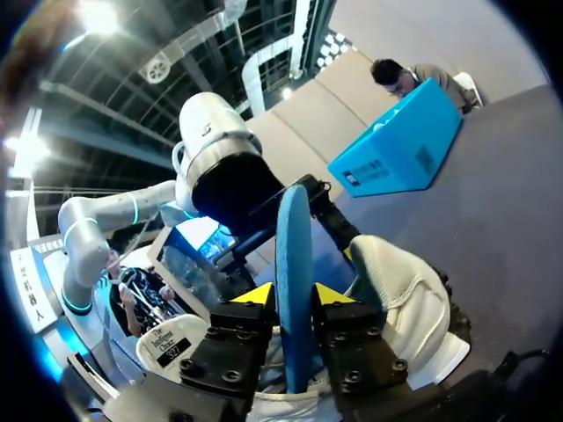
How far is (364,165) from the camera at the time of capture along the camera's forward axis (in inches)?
16.09

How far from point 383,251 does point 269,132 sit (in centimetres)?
214.3

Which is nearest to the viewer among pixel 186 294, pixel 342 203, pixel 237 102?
pixel 342 203

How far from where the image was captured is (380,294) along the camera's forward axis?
78 mm

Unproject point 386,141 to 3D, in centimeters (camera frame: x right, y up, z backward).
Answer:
(16.5, 13.4, -28.1)

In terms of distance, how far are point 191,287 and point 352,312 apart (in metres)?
2.69

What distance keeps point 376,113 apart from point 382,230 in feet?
7.94

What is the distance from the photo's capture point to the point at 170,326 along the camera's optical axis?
0.10 m

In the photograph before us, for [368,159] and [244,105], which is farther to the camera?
[244,105]

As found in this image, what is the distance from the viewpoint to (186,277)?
211.9 cm

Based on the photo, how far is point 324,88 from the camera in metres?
2.06

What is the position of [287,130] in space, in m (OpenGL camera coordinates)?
(-0.083, 1.026, -2.048)

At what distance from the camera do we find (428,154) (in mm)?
273

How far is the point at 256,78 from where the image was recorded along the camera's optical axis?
392.9 cm

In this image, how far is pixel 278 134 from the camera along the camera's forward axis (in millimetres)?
1993

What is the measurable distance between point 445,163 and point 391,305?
0.36 metres

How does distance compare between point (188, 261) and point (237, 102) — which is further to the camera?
point (237, 102)

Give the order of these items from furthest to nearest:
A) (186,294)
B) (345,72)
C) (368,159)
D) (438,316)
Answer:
1. (186,294)
2. (345,72)
3. (368,159)
4. (438,316)

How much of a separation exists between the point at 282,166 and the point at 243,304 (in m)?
1.94

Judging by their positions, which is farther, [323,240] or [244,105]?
[244,105]

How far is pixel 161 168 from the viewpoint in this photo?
13.769ft

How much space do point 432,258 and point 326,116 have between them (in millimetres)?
2349

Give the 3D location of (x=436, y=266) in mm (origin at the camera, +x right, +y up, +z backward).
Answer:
(160, -57, -157)
